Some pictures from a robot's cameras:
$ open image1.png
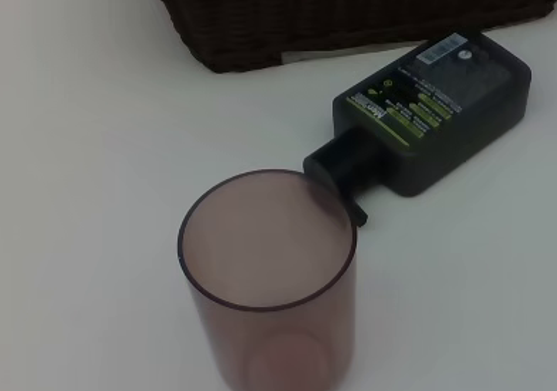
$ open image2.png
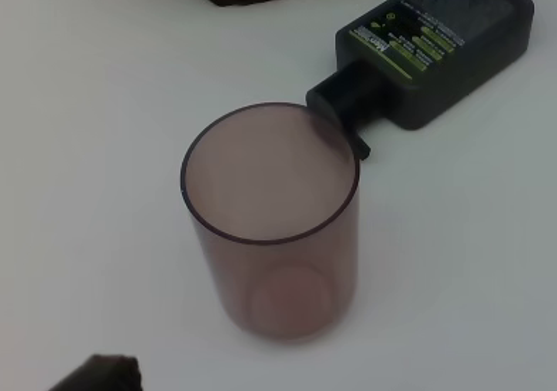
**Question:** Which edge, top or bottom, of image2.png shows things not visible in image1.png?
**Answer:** Bottom.

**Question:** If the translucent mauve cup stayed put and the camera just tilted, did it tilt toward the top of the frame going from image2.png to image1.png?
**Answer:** Yes.

